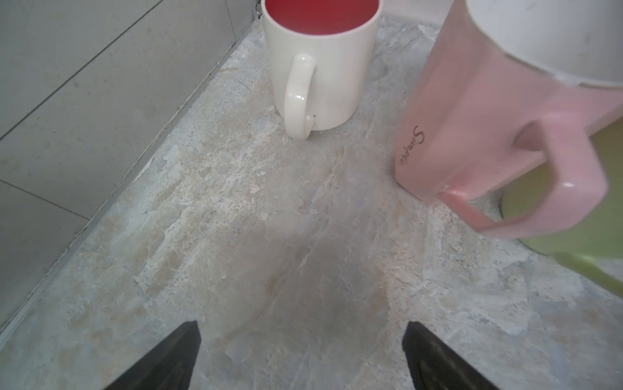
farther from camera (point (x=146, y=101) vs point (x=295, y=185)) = point (x=146, y=101)
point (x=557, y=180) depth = 7.4 centimeters
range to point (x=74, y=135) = 19.5 centimeters
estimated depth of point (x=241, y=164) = 19.7 centimeters
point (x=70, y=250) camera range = 21.3 centimeters
